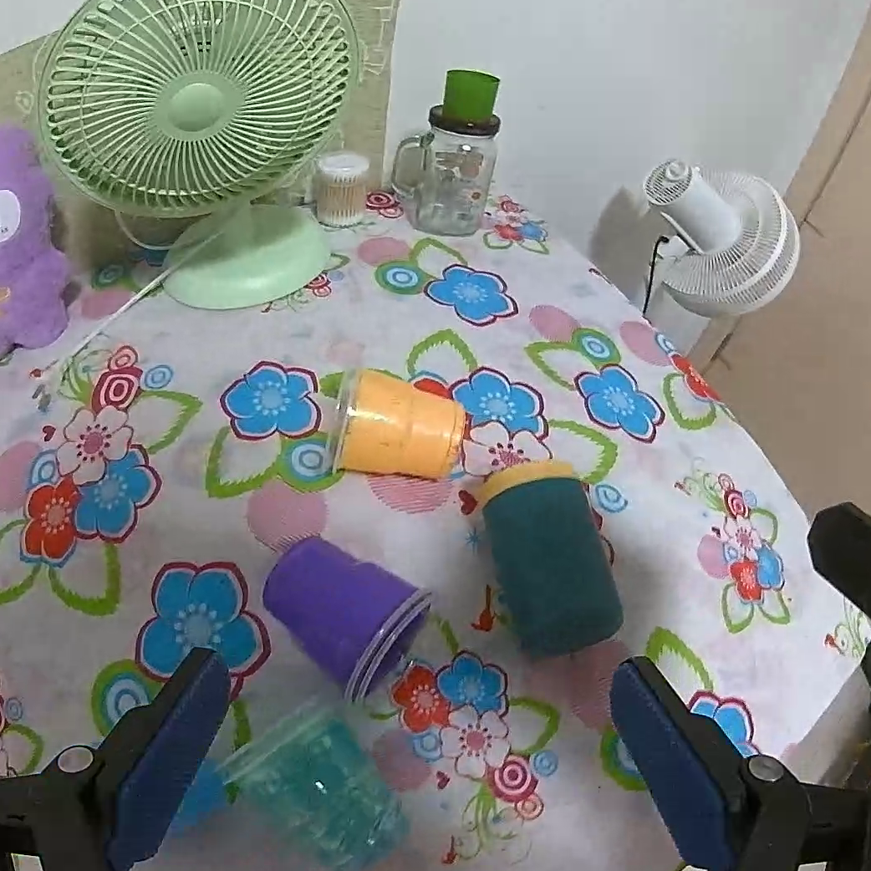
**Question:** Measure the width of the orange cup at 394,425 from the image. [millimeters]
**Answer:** Roughly 77 mm.

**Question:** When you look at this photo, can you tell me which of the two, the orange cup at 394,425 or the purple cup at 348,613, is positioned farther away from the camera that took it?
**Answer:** The orange cup is the more distant one.

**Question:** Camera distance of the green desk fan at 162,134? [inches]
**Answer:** The green desk fan at 162,134 sits about 8.8 in away.

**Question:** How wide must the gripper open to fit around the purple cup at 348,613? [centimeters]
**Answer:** Roughly 5.8 cm.

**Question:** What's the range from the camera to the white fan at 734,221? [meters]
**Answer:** Somewhere near 0.602 m.

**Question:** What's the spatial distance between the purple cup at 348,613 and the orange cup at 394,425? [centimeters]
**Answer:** Around 11.9 cm, point to point.

